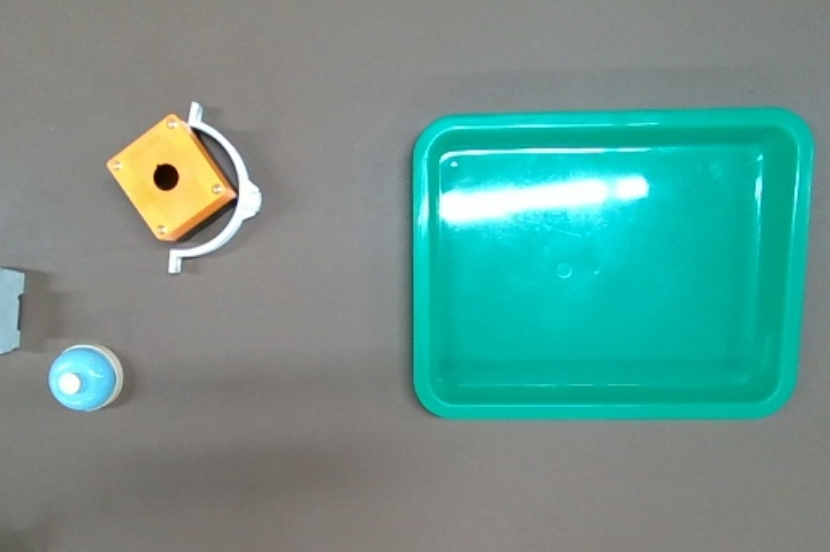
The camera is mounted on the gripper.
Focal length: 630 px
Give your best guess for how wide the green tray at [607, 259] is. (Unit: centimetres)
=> 33
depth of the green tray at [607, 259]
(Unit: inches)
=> 22
